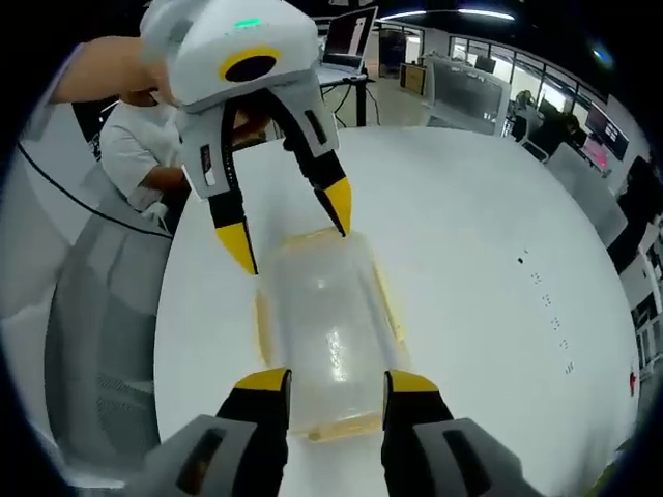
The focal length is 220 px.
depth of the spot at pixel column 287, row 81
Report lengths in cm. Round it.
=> Its depth is about 10cm.
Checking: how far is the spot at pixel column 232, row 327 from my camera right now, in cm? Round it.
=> Maybe 24cm.
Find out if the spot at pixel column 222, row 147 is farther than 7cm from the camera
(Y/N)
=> Y
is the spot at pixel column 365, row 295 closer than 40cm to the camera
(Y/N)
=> Y
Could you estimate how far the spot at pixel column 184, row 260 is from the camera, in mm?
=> I'd say 303mm.
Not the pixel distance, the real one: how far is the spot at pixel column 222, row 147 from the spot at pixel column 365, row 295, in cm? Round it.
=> Just about 21cm.
